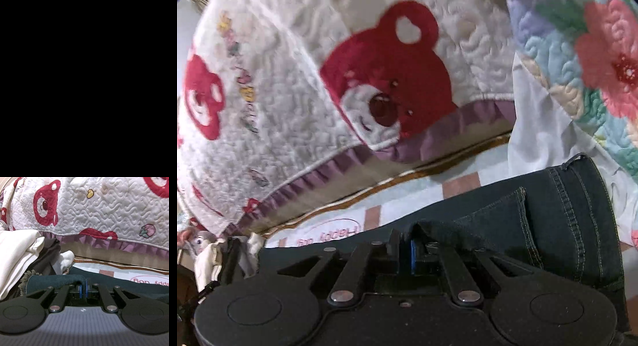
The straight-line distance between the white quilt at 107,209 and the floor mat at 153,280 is thirty-eight centimetres.
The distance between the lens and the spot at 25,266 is twenty-three centimetres.
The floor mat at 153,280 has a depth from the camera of thirty-seven centimetres.
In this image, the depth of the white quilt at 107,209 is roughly thirty-three centimetres.
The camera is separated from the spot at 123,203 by thirty centimetres.
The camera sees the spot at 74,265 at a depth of forty-eight centimetres.
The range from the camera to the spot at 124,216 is thirty-three centimetres.
